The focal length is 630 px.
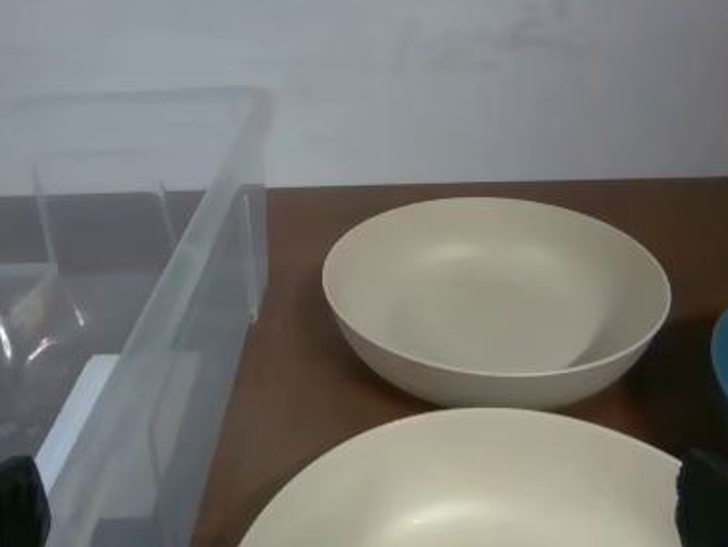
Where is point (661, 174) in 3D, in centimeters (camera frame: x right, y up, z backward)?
(28.8, 9.6, -61.3)

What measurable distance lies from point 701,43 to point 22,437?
1.978 ft

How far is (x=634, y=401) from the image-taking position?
35.2cm

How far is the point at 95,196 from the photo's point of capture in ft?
1.532

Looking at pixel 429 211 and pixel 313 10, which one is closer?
pixel 429 211

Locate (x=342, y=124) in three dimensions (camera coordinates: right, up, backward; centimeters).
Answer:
(-2.1, 14.2, -59.6)

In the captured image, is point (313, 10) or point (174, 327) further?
point (313, 10)

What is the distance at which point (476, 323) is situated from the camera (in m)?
0.414

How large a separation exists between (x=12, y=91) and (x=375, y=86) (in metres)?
0.349

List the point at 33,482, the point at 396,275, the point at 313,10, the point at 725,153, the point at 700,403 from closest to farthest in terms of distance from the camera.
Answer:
the point at 33,482
the point at 700,403
the point at 396,275
the point at 313,10
the point at 725,153

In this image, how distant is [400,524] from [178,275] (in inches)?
5.68

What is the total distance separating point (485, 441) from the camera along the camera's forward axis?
0.923ft

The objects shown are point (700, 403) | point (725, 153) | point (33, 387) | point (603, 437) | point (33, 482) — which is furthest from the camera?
point (725, 153)

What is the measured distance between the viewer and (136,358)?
18.2 centimetres

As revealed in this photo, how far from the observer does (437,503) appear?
279 mm

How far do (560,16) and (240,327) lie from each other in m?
0.387

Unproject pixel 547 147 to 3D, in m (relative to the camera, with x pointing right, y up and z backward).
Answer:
(0.175, 0.120, -0.602)

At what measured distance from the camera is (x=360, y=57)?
1.850ft

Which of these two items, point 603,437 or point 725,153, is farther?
point 725,153

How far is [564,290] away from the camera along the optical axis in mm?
433

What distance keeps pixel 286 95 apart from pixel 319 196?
0.326 ft

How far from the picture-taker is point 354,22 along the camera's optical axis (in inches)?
21.59

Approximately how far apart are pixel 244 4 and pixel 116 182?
0.667 ft
